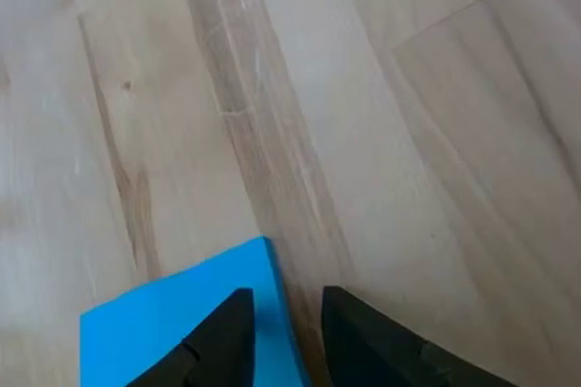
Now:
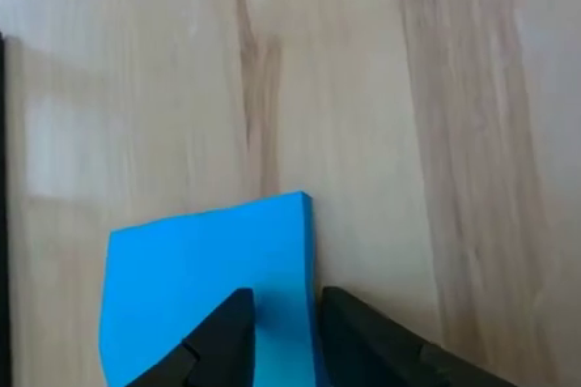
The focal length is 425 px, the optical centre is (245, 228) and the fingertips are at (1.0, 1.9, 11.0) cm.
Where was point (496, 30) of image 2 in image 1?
[299, 147]
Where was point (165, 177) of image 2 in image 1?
[74, 295]
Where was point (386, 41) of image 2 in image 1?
[224, 166]
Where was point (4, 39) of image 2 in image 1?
out of view
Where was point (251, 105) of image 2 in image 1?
[133, 226]
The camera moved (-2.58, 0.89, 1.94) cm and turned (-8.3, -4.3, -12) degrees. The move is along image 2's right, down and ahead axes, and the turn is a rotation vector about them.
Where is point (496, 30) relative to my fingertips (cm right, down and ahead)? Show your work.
Match in image 1: (299, 147)
Lens distortion: small
With the camera's turn undone = (299, 147) rotated by (8.3, 4.3, 12) degrees = (358, 97)
Parallax in x = 358 - 496 = -138 px
Pixels from centre = 358 - 245 = 113 px
Depth = (focal length * move right - pixels from centre * move ahead) / parallax = (425 * (-2.58) - 113 * 1.94) / (-138) = (-1096.5 - 219.22) / (-138) = -1315.72 / (-138) = 9.5 cm
Right of the camera = (x - centre x) * depth / focal length = (496 - 245) * 9.5 / 425 = 5.6 cm
Down from the camera = (y - centre y) * depth / focal length = (30 - 228) * 9.5 / 425 = -4.4 cm
Offset = (right, down, depth) - fingertips = (5.6, -4.4, 9.5) - (1.0, 1.9, 11.0) = (4.6, -6.3, -1.5) cm
Between the fingers? no
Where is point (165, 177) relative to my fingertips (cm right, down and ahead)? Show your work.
Match in image 1: (74, 295)
Lens distortion: small
With the camera's turn undone = (74, 295) rotated by (8.3, 4.3, 12) degrees = (107, 200)
Parallax in x = 107 - 165 = -58 px
Pixels from centre = 107 - 245 = -138 px
Depth = (focal length * move right - pixels from centre * move ahead) / parallax = (425 * (-2.58) - (-138) * 1.94) / (-58) = (-1096.5 - (-267.72)) / (-58) = -828.78 / (-58) = 14.3 cm
Right of the camera = (x - centre x) * depth / focal length = (165 - 245) * 14.3 / 425 = -2.7 cm
Down from the camera = (y - centre y) * depth / focal length = (177 - 228) * 14.3 / 425 = -1.7 cm
Offset = (right, down, depth) - fingertips = (-2.7, -1.7, 14.3) - (1.0, 1.9, 11.0) = (-3.7, -3.6, 3.3) cm
Between the fingers? no
